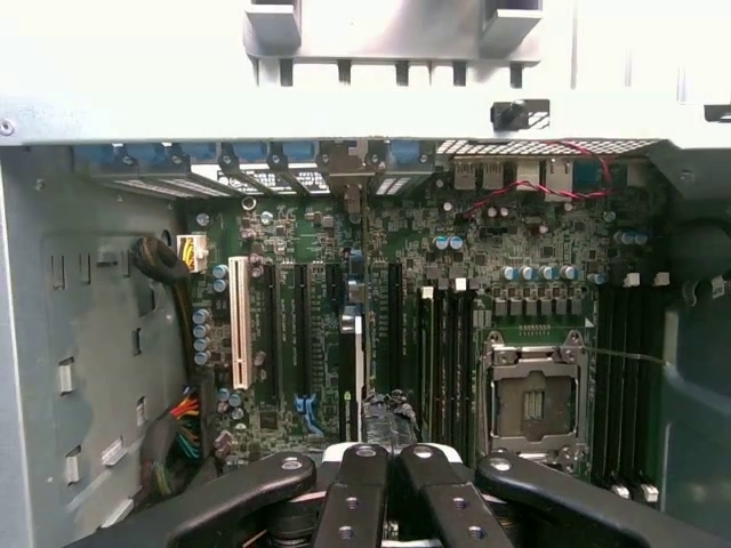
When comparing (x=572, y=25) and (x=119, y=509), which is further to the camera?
(x=572, y=25)

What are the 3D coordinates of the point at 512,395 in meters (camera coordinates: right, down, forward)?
(0.101, 0.080, 0.307)

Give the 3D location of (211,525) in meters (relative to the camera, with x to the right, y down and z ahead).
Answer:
(-0.028, 0.045, 0.081)

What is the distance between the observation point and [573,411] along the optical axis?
31.0 cm

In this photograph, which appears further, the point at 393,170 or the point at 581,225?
the point at 581,225

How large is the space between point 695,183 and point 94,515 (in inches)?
13.31

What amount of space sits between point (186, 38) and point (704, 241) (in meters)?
0.356

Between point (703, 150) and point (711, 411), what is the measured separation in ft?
0.615

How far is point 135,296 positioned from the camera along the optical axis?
24.0 centimetres

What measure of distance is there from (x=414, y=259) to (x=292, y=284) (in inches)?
3.23

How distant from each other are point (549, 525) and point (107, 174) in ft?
0.649

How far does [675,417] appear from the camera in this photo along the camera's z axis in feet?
0.987

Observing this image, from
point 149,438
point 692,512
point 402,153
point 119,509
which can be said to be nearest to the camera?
point 402,153

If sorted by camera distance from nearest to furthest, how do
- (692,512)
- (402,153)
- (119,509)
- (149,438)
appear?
(402,153) → (119,509) → (149,438) → (692,512)

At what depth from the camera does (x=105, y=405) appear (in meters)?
0.210

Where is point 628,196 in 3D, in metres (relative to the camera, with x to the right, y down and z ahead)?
(0.178, -0.055, 0.300)

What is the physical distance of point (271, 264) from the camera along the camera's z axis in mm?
296

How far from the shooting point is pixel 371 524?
0.078 meters

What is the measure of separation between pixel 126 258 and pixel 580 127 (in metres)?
0.215

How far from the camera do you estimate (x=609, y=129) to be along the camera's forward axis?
14.8 centimetres

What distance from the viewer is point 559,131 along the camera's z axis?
5.82 inches

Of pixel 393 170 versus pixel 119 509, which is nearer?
pixel 393 170

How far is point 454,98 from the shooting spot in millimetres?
145
